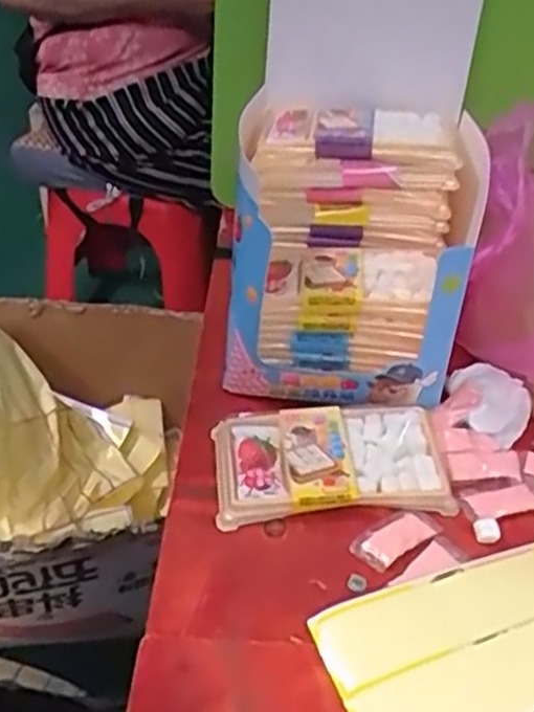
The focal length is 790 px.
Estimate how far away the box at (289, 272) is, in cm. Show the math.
Edge pixels: (261, 90), (261, 396)
Physical size ≈ 20.9 cm
Size in pixels = 396 − 90 = 306 px
Depth = focal length × physical size ÷ size in pixels = 790 × 20.9 ÷ 306 = 54.0 cm
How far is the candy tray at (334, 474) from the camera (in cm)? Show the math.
Edge pixels: (215, 474), (444, 458)
Physical size ≈ 13.7 cm
Size in pixels = √((444 − 215)² + (474 − 458)²) = 230 px
Depth = focal length × physical size ÷ size in pixels = 790 × 13.7 ÷ 230 = 47.1 cm
